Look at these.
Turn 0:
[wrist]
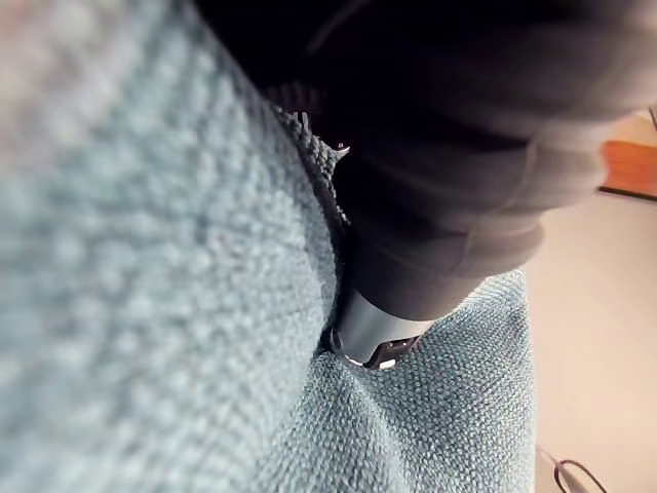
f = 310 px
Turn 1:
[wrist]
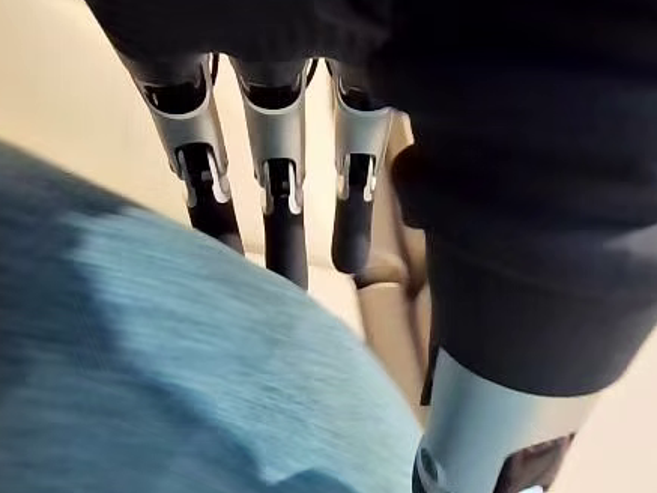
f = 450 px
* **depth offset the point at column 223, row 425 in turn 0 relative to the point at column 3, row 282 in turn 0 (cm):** 2
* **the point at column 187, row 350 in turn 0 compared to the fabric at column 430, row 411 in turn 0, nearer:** point at column 187, row 350 in turn 0
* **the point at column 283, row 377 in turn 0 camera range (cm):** 8
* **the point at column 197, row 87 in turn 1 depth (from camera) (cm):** 13
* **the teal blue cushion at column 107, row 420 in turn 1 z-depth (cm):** 10
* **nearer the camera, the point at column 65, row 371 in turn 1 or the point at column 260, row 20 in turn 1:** point at column 260, row 20 in turn 1
